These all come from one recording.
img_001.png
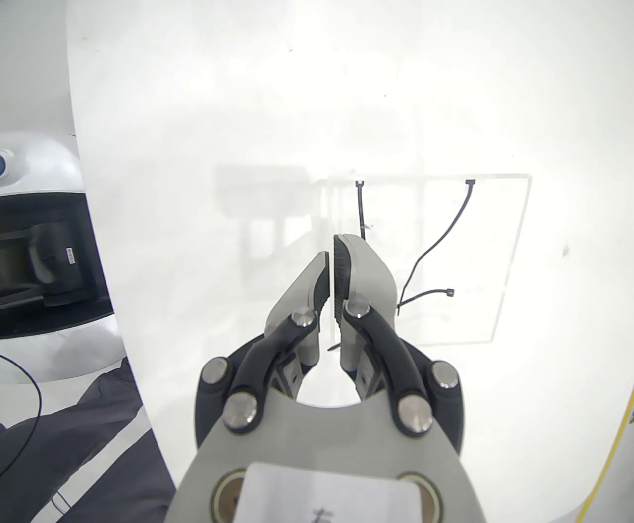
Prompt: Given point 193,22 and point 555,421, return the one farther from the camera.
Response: point 555,421

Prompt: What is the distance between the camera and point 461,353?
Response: 9.0 in

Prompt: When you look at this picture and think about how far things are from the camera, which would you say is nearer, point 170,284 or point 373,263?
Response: point 373,263

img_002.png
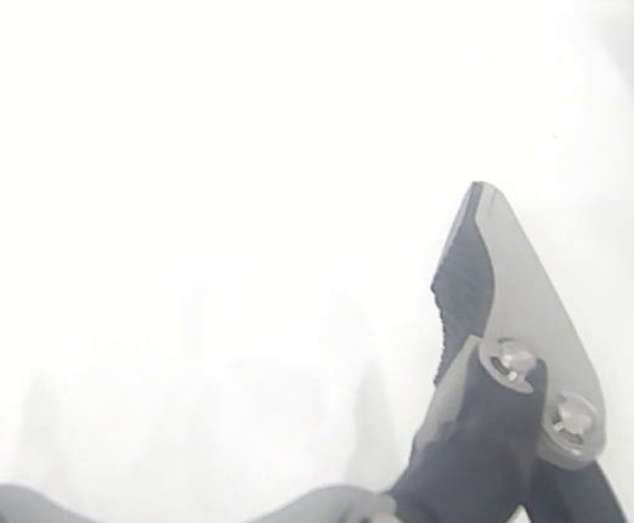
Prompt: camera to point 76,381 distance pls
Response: 8.3 in

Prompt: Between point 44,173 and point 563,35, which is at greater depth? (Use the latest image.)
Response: point 563,35

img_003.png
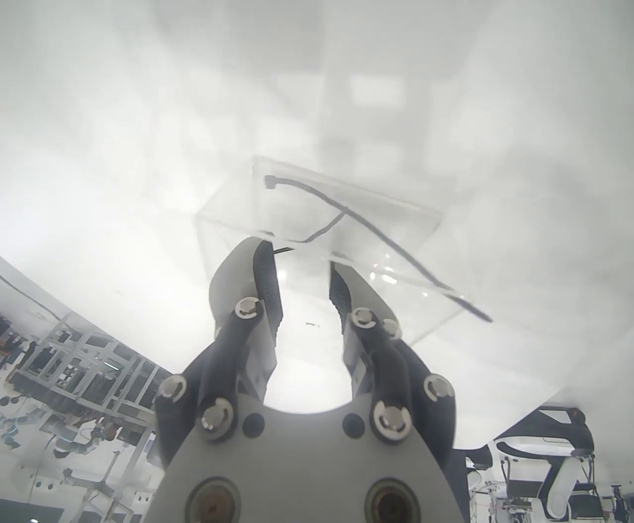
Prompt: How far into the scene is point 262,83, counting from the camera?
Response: 3.2 in

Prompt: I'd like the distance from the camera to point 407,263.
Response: 5.1 in

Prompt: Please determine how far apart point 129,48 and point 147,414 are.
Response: 161.5 in

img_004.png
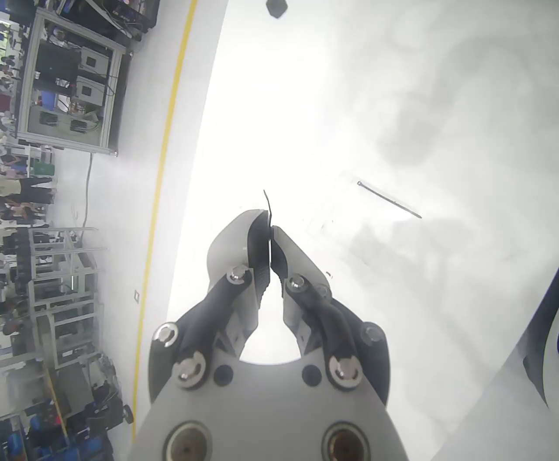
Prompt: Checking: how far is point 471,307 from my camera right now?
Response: 8.4 in

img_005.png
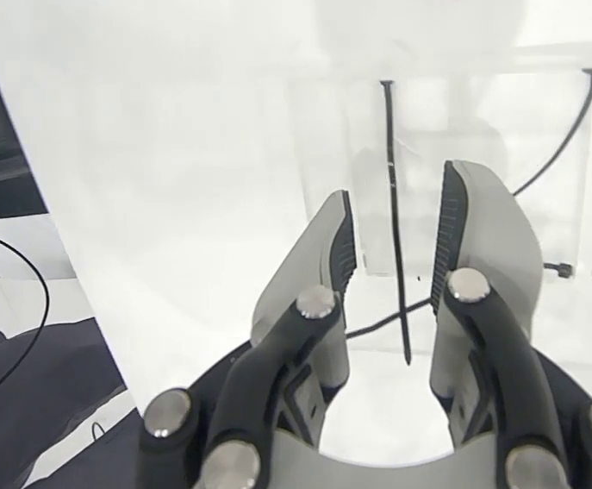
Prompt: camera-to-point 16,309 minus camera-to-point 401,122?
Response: 58.4 in

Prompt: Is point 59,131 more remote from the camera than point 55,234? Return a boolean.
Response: false

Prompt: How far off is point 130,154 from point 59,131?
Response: 1.6 in

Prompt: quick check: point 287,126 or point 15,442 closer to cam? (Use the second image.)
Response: point 15,442

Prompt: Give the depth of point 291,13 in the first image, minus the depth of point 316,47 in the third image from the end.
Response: 3.5 in

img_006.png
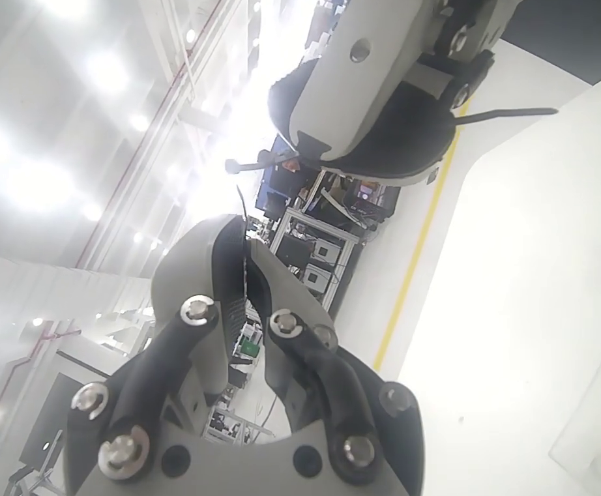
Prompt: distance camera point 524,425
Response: 13.9 in

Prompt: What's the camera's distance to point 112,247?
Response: 241.2 in

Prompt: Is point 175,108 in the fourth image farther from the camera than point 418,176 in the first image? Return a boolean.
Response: true

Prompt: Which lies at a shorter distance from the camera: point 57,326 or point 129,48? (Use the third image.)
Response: point 129,48

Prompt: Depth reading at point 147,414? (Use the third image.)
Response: 116.6 in

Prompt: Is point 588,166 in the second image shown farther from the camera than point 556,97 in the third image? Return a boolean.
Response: true

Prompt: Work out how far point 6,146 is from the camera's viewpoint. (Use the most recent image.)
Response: 124.6 in

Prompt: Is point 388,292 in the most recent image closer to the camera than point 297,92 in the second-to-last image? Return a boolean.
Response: false

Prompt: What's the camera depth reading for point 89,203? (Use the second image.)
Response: 9.5 in

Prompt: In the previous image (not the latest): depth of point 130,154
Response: 7.8 in

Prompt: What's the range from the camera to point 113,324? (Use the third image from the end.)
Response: 111.9 in

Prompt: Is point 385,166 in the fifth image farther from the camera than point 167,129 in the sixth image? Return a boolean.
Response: false

